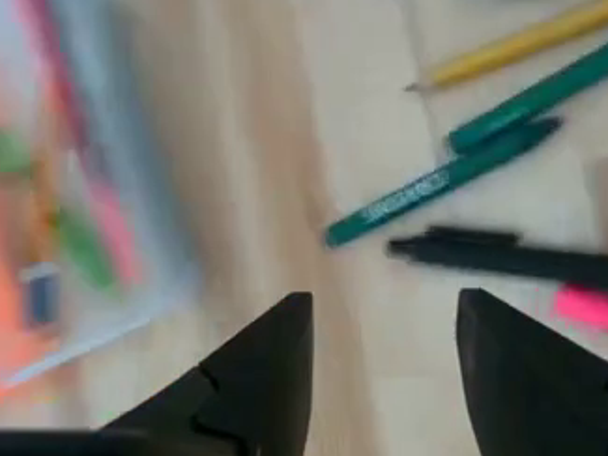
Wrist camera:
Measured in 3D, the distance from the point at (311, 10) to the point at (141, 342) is 17.2 cm.
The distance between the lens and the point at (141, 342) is 29.2 cm.
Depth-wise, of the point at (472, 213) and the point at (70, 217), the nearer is the point at (472, 213).
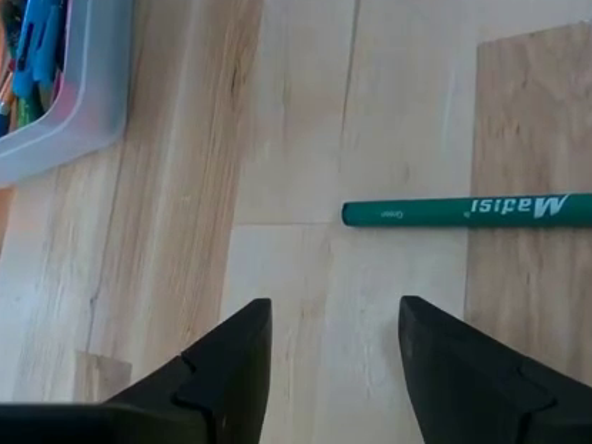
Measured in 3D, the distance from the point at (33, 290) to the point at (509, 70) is 24.3 cm.
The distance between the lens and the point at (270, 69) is 18.8 cm.
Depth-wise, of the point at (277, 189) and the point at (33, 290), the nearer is the point at (277, 189).
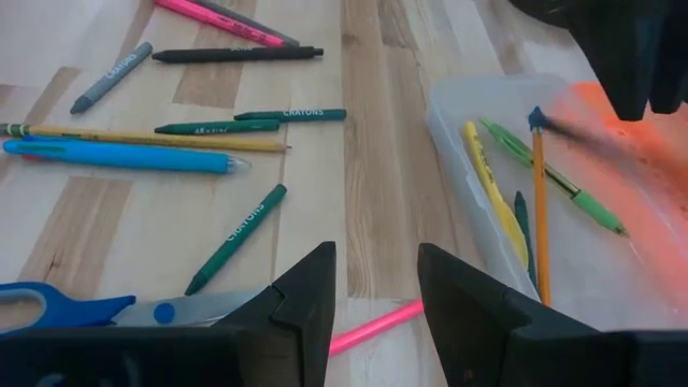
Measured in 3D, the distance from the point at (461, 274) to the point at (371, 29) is 35.1 cm.
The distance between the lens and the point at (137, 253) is 20.1 cm.
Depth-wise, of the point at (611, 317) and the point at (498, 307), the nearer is the point at (498, 307).
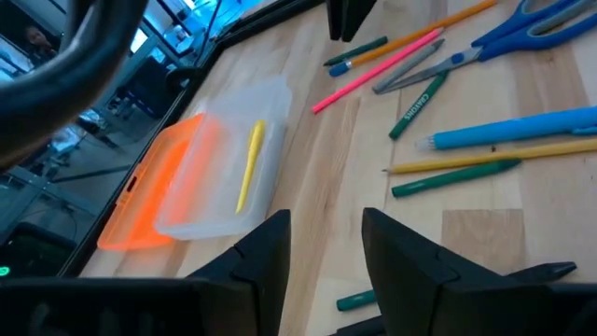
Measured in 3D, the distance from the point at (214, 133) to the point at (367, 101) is 23.1 cm.
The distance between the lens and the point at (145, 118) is 338.1 cm.
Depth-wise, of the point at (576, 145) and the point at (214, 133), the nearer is the point at (576, 145).
